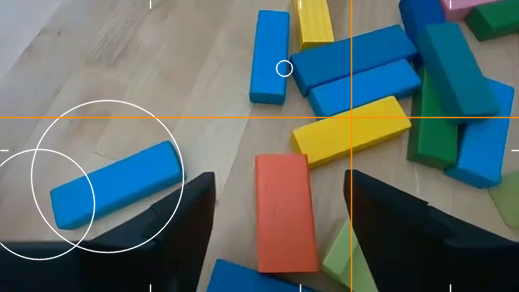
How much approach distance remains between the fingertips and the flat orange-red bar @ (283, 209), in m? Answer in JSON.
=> {"estimate_m": 0.025}
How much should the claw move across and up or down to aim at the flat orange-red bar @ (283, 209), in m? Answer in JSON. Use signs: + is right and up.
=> {"right_m": 0.006, "up_m": -0.027}
